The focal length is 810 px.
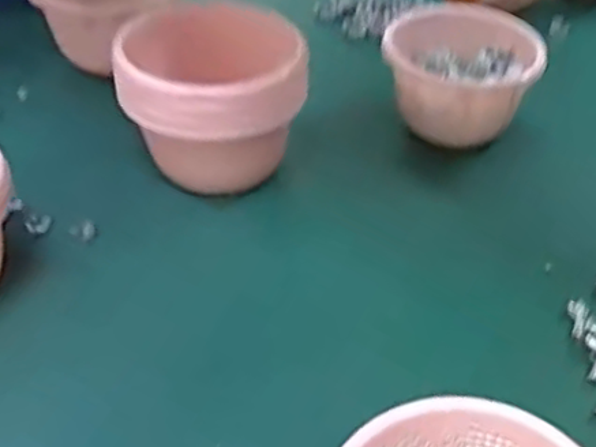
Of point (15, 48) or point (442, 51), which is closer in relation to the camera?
point (442, 51)

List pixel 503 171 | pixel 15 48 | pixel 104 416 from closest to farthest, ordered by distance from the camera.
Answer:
pixel 104 416
pixel 503 171
pixel 15 48

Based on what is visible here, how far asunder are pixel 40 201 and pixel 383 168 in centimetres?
29.9

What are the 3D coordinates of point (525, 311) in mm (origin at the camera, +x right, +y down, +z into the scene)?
(173, 67, 596)

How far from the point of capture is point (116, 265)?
24.46 inches

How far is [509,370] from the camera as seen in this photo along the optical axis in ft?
1.822

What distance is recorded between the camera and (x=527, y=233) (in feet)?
2.189

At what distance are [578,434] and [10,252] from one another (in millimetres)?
436

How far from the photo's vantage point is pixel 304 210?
2.244 ft

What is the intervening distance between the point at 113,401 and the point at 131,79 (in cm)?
25.6

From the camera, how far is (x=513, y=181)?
0.723 m

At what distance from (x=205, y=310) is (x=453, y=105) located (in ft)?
0.964

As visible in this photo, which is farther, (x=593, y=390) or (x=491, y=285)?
(x=491, y=285)

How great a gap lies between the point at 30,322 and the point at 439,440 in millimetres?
298

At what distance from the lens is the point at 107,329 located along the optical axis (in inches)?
22.12

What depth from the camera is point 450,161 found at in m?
0.755

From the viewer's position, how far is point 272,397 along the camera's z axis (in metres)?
0.533

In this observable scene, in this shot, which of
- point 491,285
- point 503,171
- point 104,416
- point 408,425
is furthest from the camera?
point 503,171

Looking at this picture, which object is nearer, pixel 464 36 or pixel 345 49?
pixel 464 36

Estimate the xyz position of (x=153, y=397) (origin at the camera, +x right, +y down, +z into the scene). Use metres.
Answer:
(-0.091, 0.111, 0.527)

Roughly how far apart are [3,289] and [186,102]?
19.1 cm

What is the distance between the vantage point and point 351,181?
0.726m

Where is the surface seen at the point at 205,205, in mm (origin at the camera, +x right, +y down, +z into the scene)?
(-76, -15, 693)
